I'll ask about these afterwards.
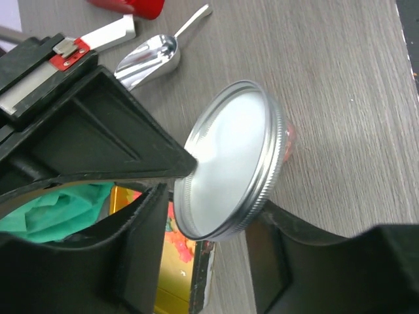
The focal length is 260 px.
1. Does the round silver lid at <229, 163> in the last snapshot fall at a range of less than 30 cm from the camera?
yes
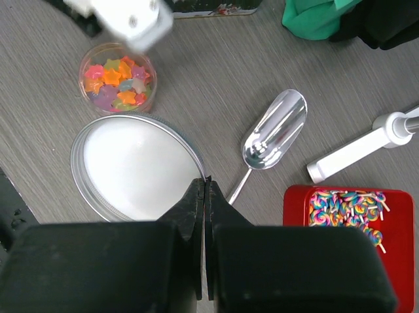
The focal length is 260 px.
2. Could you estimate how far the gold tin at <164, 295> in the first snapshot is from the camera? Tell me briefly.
I'd say 41.4 cm.
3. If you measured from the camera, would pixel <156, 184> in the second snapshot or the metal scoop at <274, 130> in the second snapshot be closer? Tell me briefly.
It's pixel <156, 184> in the second snapshot.
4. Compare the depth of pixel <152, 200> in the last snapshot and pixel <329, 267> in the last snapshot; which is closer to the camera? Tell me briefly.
Pretty sure it's pixel <329, 267> in the last snapshot.
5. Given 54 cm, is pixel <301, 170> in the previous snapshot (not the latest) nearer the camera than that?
yes
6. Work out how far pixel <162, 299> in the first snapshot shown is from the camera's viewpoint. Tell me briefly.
Estimated at 40.5 cm.
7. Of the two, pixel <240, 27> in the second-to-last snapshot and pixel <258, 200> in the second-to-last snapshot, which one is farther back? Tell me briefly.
Pixel <240, 27> in the second-to-last snapshot is deeper.
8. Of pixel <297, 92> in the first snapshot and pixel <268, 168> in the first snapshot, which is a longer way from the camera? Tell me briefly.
It's pixel <297, 92> in the first snapshot.
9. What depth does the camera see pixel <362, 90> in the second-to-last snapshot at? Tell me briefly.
Estimated at 28.0 cm.
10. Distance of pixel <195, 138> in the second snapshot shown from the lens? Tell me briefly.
Approximately 35.6 cm.
